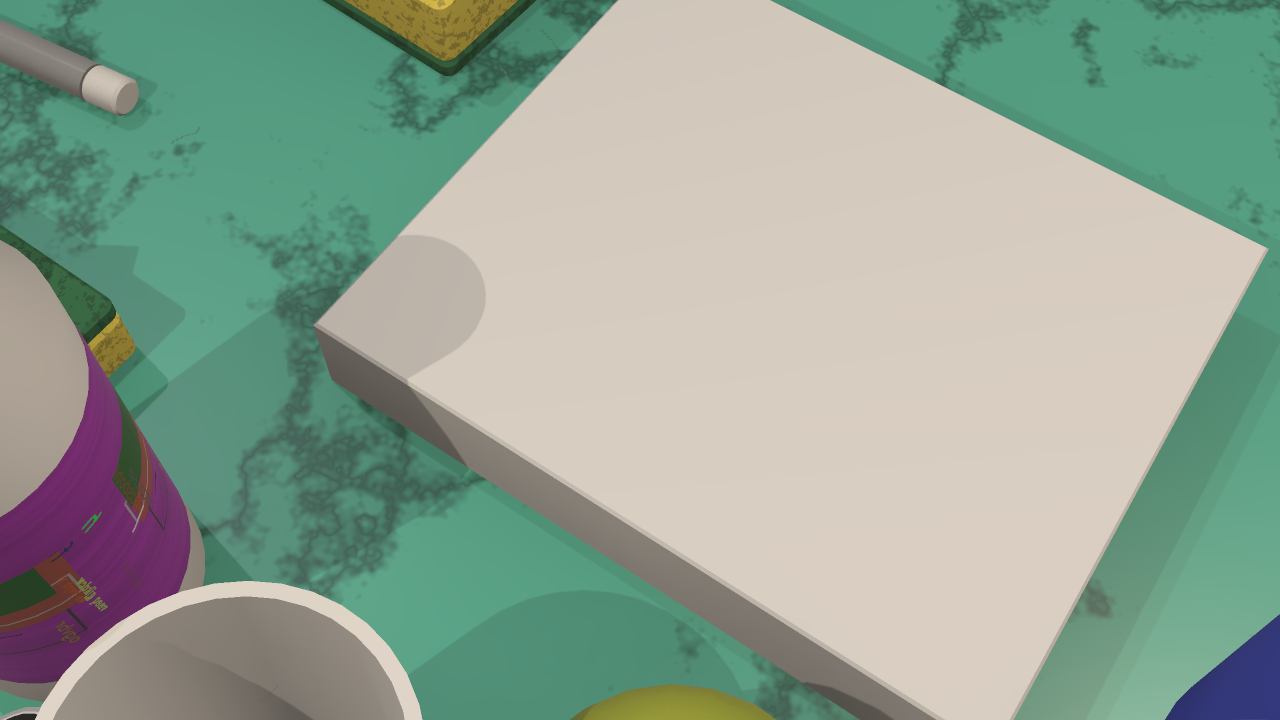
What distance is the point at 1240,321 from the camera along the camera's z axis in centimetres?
39.8

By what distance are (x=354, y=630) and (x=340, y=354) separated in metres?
0.119

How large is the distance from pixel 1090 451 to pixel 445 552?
16.2 centimetres

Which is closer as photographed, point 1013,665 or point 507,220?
point 1013,665

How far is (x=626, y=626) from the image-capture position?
349 mm

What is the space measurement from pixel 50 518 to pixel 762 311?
0.175 metres

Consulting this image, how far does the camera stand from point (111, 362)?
0.376 meters

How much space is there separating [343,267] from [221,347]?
41 millimetres

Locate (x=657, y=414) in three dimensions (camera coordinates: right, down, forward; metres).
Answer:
(0.004, 0.013, 0.345)

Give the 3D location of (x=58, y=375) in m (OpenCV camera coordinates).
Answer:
(-0.106, 0.003, 0.258)

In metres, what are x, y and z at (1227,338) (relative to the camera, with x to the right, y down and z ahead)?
(0.165, -0.006, 0.395)

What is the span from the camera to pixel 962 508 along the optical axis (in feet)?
1.097

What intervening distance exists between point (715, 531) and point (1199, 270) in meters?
0.149

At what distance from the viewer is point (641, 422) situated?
0.344 meters

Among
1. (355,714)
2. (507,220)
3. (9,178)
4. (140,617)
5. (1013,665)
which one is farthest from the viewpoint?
(9,178)

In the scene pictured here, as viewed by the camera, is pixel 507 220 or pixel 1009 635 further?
pixel 507 220

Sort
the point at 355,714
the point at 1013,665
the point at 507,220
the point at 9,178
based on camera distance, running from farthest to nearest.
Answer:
the point at 9,178 > the point at 507,220 > the point at 1013,665 > the point at 355,714

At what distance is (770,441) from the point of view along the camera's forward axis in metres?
0.342

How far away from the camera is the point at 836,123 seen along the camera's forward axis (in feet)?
1.286

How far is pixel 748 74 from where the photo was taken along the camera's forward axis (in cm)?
40.0

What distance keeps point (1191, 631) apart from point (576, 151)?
20.2 centimetres

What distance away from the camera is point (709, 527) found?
1.084 ft

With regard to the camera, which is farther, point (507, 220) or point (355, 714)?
point (507, 220)
